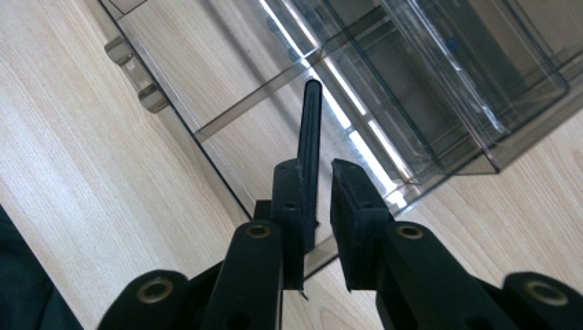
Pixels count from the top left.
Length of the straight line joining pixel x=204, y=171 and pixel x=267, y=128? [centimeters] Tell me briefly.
Going straight from pixel x=204, y=171 to pixel x=267, y=128 covers 5.3 cm.
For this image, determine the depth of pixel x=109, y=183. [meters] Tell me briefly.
The estimated depth of pixel x=109, y=183 from the camera is 0.200 m.
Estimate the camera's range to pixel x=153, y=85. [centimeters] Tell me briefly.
Seen from the camera, pixel x=153, y=85 lies at a depth of 12.4 cm.
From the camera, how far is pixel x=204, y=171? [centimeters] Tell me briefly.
Pixel x=204, y=171 appears at a camera distance of 20.5 cm.
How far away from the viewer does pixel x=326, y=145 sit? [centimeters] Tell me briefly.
The depth of pixel x=326, y=145 is 21.1 cm.
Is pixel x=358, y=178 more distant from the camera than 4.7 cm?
Yep.
